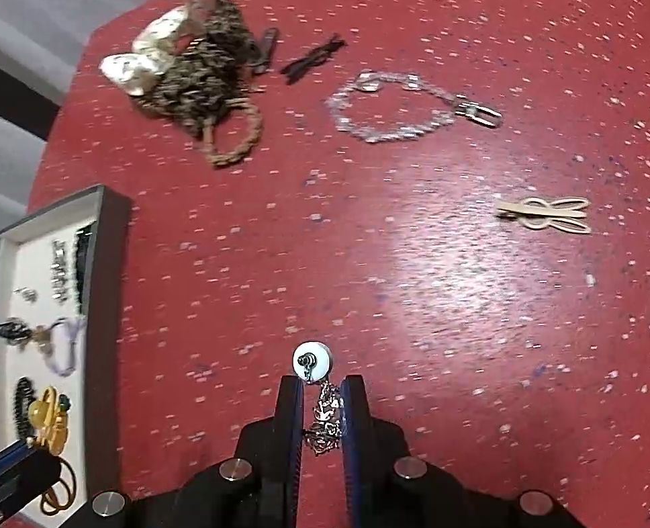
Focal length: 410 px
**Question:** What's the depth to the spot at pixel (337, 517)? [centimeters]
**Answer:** 19.5 cm from the camera.

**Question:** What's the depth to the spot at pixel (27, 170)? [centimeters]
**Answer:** 53.0 cm from the camera.

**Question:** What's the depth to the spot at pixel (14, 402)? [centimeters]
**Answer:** 30.8 cm from the camera.

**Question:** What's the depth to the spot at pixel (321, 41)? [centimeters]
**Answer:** 29.0 cm from the camera.

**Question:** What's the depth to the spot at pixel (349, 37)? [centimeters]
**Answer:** 28.2 cm from the camera.

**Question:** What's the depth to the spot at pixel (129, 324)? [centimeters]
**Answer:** 28.2 cm from the camera.

